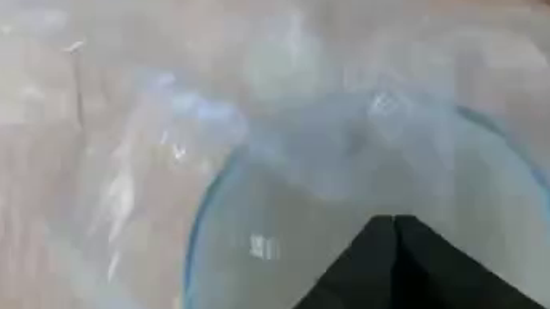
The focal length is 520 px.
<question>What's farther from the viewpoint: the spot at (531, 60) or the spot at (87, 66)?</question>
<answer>the spot at (87, 66)</answer>
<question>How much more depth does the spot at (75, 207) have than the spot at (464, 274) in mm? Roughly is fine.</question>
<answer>about 160 mm</answer>
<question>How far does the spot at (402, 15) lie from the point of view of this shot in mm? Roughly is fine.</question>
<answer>about 213 mm</answer>
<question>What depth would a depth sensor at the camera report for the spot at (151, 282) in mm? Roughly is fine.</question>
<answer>about 227 mm</answer>
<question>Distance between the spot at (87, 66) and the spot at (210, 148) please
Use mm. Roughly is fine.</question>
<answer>about 64 mm</answer>
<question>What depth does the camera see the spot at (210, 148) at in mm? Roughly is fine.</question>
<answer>about 224 mm</answer>
